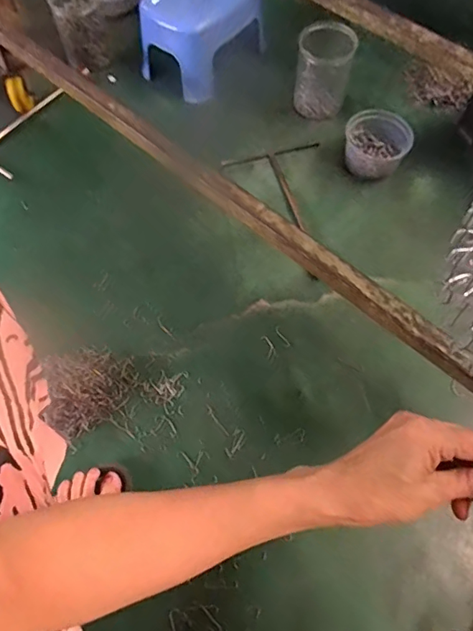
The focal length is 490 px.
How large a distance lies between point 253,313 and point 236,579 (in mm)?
374

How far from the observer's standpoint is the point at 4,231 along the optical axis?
85.3cm

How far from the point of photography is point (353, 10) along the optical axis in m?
0.861

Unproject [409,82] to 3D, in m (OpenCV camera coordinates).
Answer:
(0.358, -0.481, 1.003)

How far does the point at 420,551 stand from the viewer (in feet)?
1.998

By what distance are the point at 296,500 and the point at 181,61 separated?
0.868 metres

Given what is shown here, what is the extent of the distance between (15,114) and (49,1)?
0.741 feet

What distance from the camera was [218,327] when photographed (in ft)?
2.522

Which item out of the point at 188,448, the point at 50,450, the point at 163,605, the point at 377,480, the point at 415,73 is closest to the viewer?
the point at 377,480

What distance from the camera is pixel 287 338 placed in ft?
2.476

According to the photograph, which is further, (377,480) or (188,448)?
(188,448)

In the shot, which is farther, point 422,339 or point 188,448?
point 188,448

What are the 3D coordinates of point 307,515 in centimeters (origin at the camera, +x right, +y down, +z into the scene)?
(4.6, 12.9, 31.4)

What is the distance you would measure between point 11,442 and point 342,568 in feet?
1.450

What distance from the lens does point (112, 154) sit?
90.7 cm

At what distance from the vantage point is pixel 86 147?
3.031 feet

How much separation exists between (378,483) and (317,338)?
1.482 ft

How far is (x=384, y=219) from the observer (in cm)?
85.4

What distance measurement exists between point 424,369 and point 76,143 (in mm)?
742

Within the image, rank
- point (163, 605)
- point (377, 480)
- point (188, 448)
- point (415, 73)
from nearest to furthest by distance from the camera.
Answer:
point (377, 480) → point (163, 605) → point (188, 448) → point (415, 73)

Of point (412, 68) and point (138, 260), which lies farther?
point (412, 68)

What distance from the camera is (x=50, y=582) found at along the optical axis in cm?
28.0

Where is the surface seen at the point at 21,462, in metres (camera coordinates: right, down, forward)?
(-0.177, 0.121, 0.401)
